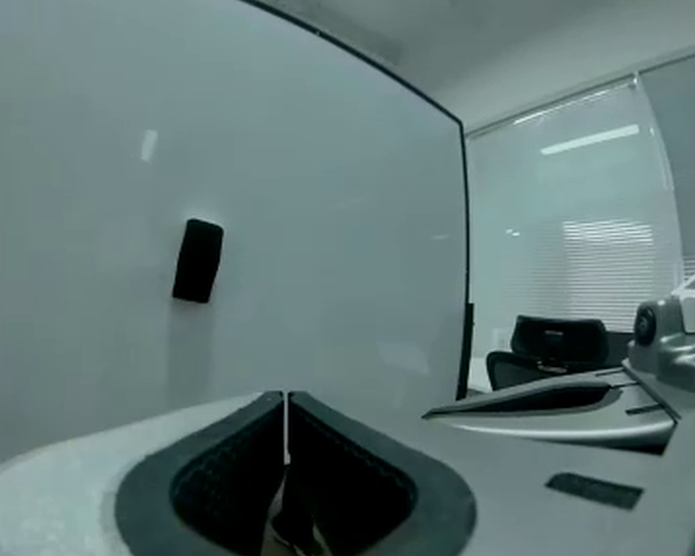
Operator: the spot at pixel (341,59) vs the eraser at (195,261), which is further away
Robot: The spot at pixel (341,59)
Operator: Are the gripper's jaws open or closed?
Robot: Closed, or nearly so
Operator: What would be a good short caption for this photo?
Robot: Robot gripper facing an office whiteboard
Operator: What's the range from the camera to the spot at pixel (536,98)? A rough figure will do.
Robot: About 1.63 meters
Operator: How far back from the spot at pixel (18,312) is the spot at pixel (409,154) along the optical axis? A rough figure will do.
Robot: About 0.44 meters
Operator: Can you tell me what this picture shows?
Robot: A dark gripper points toward a large whiteboard with a black block-shaped object on it, with an office chair and a window with blinds off to the right.
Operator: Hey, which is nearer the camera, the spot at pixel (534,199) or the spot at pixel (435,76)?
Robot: The spot at pixel (534,199)
